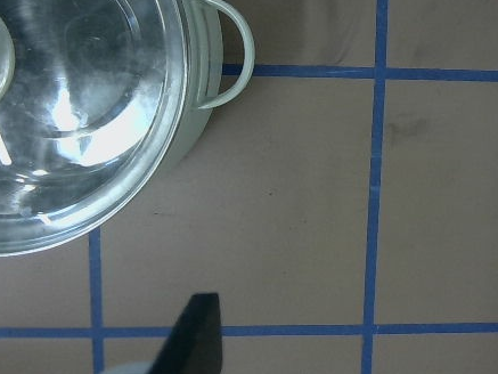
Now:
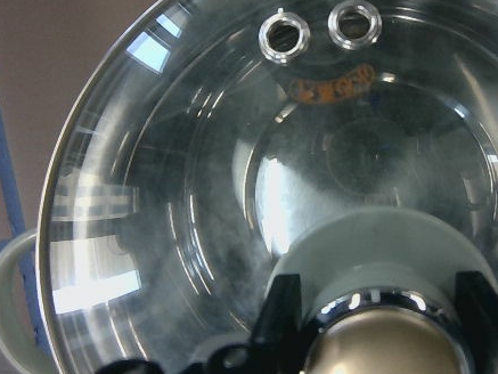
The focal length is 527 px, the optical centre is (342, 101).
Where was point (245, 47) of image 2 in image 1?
out of view
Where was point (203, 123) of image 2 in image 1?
out of view
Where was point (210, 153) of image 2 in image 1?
out of view
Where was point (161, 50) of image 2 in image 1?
out of view
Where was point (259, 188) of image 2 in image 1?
out of view
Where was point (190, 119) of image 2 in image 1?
out of view
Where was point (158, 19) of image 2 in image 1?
out of view
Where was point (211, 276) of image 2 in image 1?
out of view
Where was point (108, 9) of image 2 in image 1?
out of view
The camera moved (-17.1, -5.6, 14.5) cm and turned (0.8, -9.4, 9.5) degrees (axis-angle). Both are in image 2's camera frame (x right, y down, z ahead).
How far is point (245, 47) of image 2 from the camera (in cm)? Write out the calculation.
Match in image 1: out of view, so can't triangulate
Depth by eye ~ 23.0 cm
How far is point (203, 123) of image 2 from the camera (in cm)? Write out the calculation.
Match in image 1: out of view, so can't triangulate
Depth by eye ~ 24.9 cm
